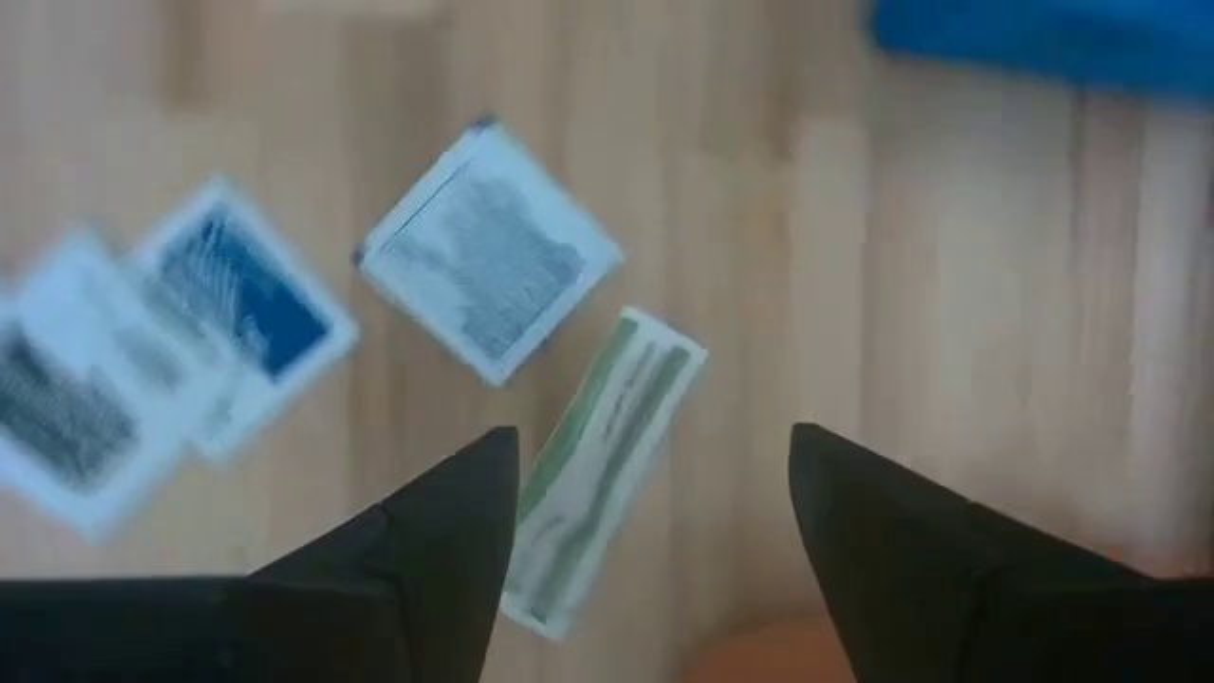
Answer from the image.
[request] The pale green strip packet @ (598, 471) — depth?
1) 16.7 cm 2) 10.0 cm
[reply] 1)
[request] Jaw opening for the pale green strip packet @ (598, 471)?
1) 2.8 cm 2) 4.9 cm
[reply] 1)
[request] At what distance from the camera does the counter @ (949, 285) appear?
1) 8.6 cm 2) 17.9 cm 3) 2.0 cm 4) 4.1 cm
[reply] 2)
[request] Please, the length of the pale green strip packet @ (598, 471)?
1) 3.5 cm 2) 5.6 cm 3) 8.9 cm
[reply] 3)
